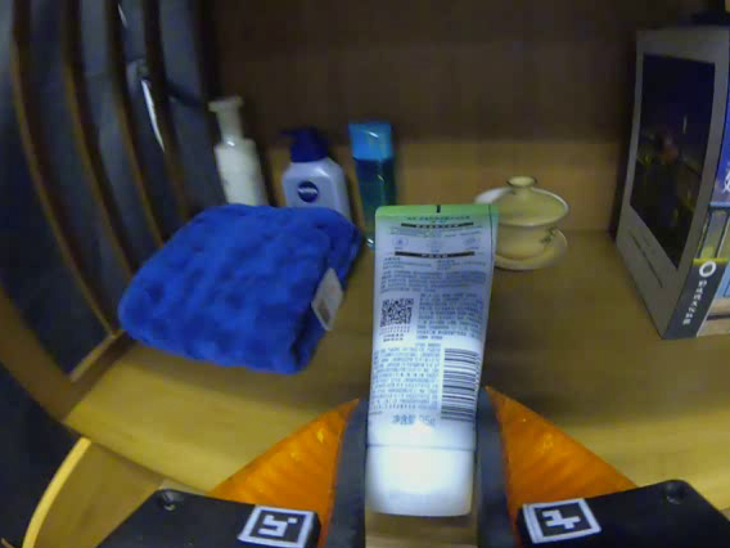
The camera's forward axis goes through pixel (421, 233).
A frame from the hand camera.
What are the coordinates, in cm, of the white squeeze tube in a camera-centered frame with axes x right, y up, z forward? 0.3, -3.3, 12.9
